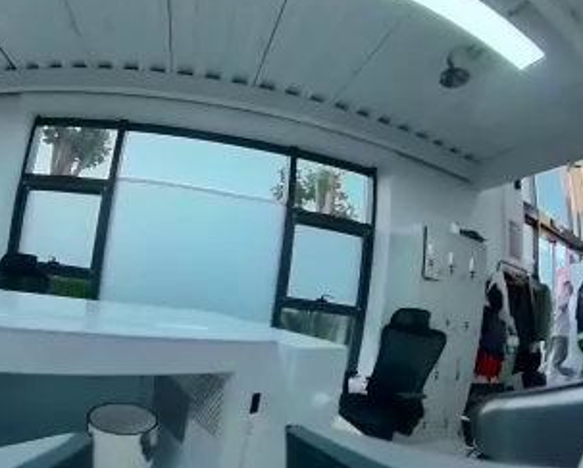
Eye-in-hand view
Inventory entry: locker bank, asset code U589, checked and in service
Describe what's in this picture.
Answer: A tilted view of an office-like room with a white counter in front, dark-framed windows with trees outside, a black office chair, pale lockers and clothes hanging on a rack at the right.
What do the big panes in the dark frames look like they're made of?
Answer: They look like glass, partly frosted or covered.
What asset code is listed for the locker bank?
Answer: The asset code is U589.
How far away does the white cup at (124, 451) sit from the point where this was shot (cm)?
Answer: Somewhere near 19 centimetres.
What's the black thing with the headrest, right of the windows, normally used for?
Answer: It's an office chair, used for sitting at a desk.
